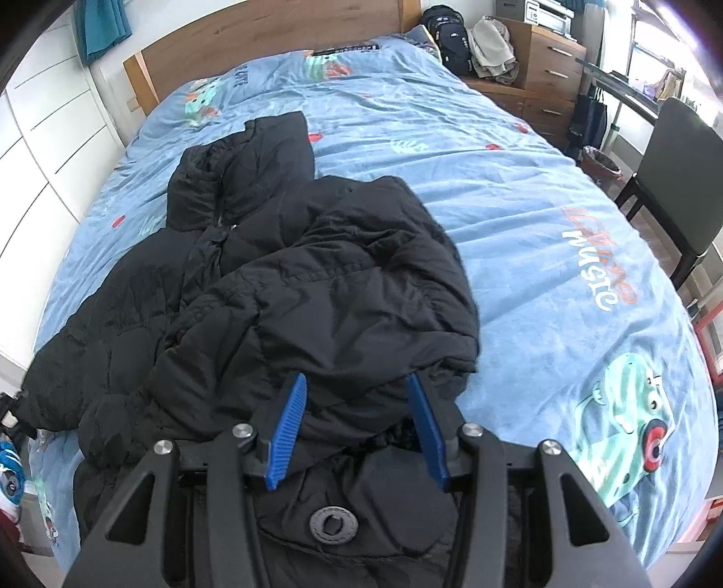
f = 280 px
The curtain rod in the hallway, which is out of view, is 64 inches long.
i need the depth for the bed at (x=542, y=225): Approx. 32.5cm
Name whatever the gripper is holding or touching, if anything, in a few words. Nothing held between the fingers.
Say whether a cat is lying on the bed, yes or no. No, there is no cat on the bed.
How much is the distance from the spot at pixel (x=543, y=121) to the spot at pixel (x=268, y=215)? Approx. 165.9cm
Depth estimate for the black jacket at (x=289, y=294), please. Approx. 20.3cm
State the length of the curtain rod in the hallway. The curtain rod in the hallway is 64 inches long.
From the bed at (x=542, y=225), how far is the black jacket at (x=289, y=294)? Approx. 35.5cm
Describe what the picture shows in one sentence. A black padded jacket lies on a bed with a blue patterned cover, with a gripper in the foreground and a chair, desk and wooden drawers in the background.
